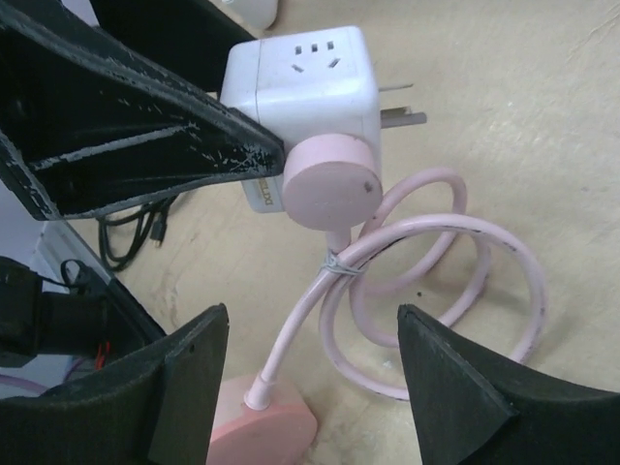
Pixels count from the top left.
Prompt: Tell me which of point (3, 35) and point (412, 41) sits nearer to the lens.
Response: point (3, 35)

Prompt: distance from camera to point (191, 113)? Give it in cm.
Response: 13

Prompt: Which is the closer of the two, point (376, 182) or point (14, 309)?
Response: point (376, 182)

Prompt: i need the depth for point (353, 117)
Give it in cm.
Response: 15

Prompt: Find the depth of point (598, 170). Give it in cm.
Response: 20

